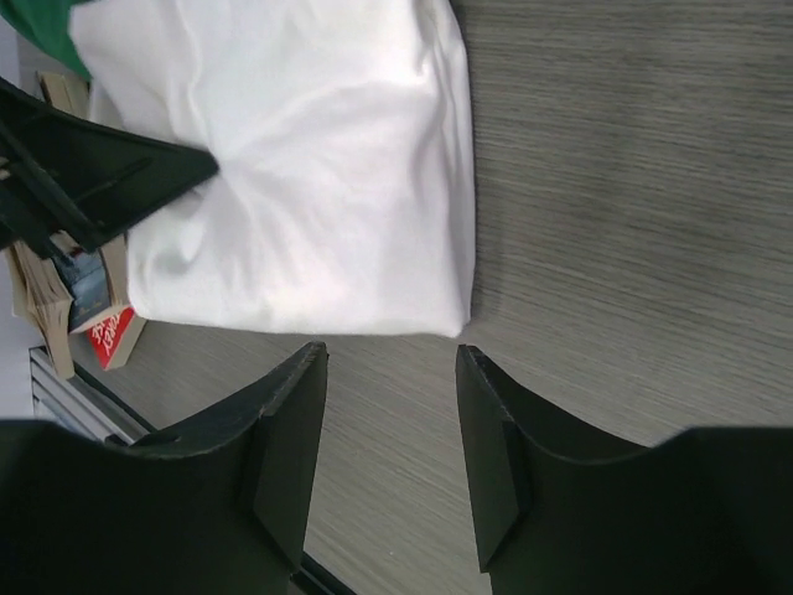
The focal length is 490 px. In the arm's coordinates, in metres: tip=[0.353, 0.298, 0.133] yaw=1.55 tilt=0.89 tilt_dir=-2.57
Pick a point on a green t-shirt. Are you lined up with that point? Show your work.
Green t-shirt: pixel (40, 21)
Spot straight below the gripper: (526, 300)
Gap right in the image ≈ -0.397 m
Gap up in the image ≈ 0.196 m
Image right, in the arm's axes = (cos(yaw), sin(yaw)) = (cos(1.55), sin(1.55)) = (0.021, 1.000)
Image up, in the arm's axes = (-sin(yaw), cos(yaw)) = (-1.000, 0.021)
Move = gap right × image right + gap up × image up = -0.397 × (0.021, 1.000) + 0.196 × (-1.000, 0.021) = (-0.204, -0.393) m
Target = tip + move = (0.353, 0.298) + (-0.204, -0.393) = (0.149, -0.095) m
Distance to move = √((-0.204)² + (-0.393)²) = 0.443 m
Lined up (within 0.02 m)? 0.443 ≥ 0.02, so no
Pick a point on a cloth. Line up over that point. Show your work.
Cloth: pixel (328, 105)
Spot straight below the gripper: (526, 300)
Gap right in the image ≈ -0.091 m
Gap up in the image ≈ 0.096 m
Image right, in the arm's axes = (cos(yaw), sin(yaw)) = (cos(1.55), sin(1.55)) = (0.021, 1.000)
Image up, in the arm's axes = (-sin(yaw), cos(yaw)) = (-1.000, 0.021)
Move = gap right × image right + gap up × image up = -0.091 × (0.021, 1.000) + 0.096 × (-1.000, 0.021) = (-0.098, -0.089) m
Target = tip + move = (0.353, 0.298) + (-0.098, -0.089) = (0.255, 0.209) m
Distance to move = √((-0.098)² + (-0.089)²) = 0.132 m
Lined up already (within 0.02 m)? 0.132 ≥ 0.02, so no
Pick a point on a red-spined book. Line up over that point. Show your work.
Red-spined book: pixel (114, 337)
Spot straight below the gripper: (526, 300)
Gap right in the image ≈ -0.397 m
Gap up in the image ≈ -0.076 m
Image right, in the arm's axes = (cos(yaw), sin(yaw)) = (cos(1.55), sin(1.55)) = (0.021, 1.000)
Image up, in the arm's axes = (-sin(yaw), cos(yaw)) = (-1.000, 0.021)
Move = gap right × image right + gap up × image up = -0.397 × (0.021, 1.000) + (-0.076) × (-1.000, 0.021) = (0.068, -0.399) m
Target = tip + move = (0.353, 0.298) + (0.068, -0.399) = (0.421, -0.101) m
Distance to move = √(0.068² + (-0.399)²) = 0.405 m
Lined up already (within 0.02 m)? 0.405 ≥ 0.02, so no
